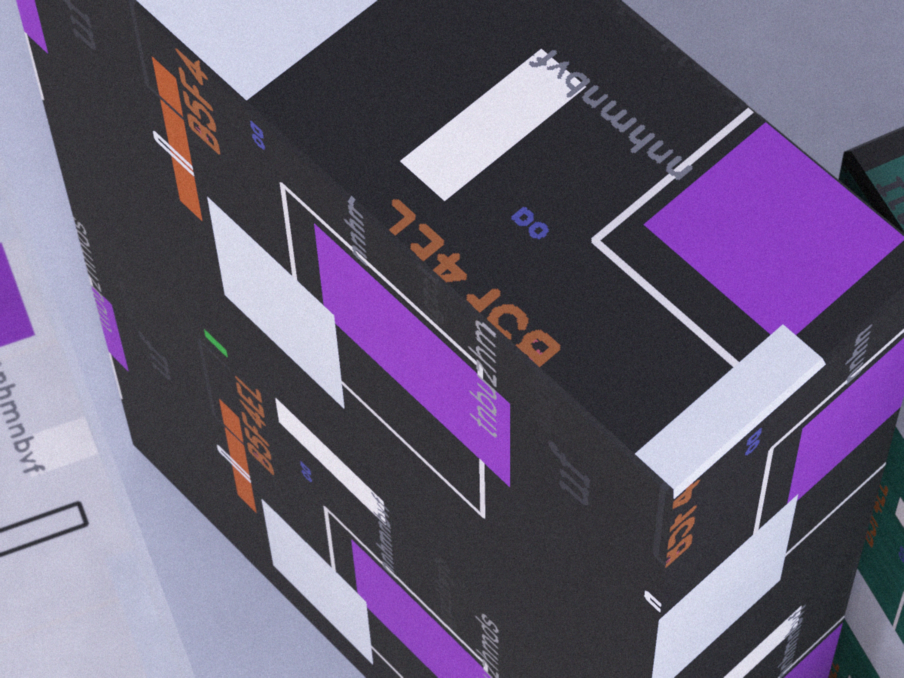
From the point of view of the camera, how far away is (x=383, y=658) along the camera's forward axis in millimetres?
576

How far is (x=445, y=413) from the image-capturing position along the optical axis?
0.443 m

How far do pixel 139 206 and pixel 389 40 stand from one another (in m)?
0.090

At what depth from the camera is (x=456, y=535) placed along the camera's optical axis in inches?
18.91

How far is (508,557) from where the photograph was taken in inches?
18.34

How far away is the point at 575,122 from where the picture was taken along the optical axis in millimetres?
420

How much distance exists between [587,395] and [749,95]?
0.290 m

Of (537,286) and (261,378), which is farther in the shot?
(261,378)

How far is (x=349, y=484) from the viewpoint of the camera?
51.2cm

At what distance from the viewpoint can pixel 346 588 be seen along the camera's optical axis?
1.848 ft

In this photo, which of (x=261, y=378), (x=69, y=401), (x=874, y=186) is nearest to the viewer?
(x=874, y=186)

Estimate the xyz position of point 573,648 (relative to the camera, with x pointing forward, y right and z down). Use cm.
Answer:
(47.0, 2.1, 5.3)

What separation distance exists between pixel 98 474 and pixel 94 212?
107.1 cm

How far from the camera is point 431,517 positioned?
0.486 meters

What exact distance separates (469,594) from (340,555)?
0.059m

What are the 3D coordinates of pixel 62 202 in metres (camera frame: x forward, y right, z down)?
(0.662, -0.094, -0.033)

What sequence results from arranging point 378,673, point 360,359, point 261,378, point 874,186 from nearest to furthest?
point 874,186, point 360,359, point 261,378, point 378,673

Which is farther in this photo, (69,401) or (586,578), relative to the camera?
(69,401)

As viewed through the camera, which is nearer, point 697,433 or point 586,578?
point 697,433

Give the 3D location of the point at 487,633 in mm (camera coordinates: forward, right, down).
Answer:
(505, 7, 54)

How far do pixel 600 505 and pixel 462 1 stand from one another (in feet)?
0.271

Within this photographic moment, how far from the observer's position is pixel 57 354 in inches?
63.95

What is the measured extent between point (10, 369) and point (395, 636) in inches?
43.01
